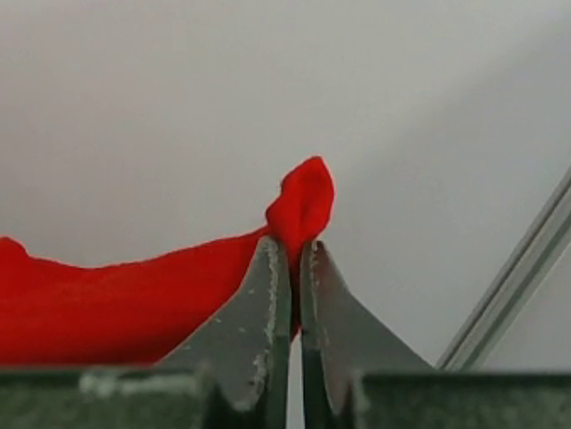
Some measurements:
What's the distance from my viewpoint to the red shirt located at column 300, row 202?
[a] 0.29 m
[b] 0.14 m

[b] 0.14 m

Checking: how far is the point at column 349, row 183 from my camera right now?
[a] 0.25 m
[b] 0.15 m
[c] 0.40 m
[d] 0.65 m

[d] 0.65 m

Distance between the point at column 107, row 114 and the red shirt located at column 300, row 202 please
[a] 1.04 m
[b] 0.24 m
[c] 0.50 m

[c] 0.50 m

